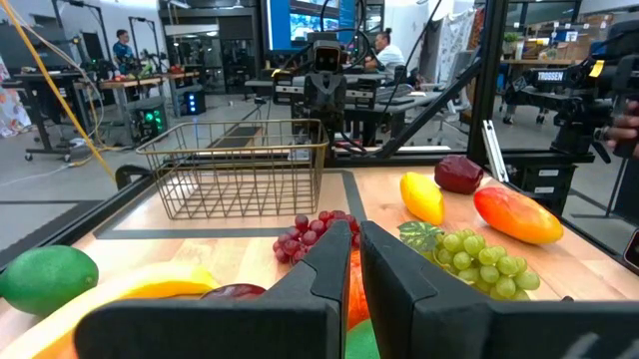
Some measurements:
Operator: left or right of the jaws: the yellow mango at [422, 195]
Use a full sentence.
Robot: Relative to the gripper, the yellow mango at [422, 195] is on the right.
Operator: how far sideways is the dark red fruit at [301, 218] from the tool tip
Answer in centimeters. Round it. Use a full sentence.
Robot: The off-center distance of the dark red fruit at [301, 218] from the gripper centerline is 4 centimeters left.
Operator: remaining TCP advance to the dark red fruit at [301, 218] (centimeters)? Round it. Use a full sentence.
Robot: In the gripper's forward direction, the gap from the tips to the dark red fruit at [301, 218] measures 28 centimeters.
Operator: Along the approach axis only, how far from the fingertips to the yellow mango at [422, 195] (centimeters)? Round it. Use a full sentence.
Robot: The gripper's remaining advance to be level with the yellow mango at [422, 195] is 36 centimeters.
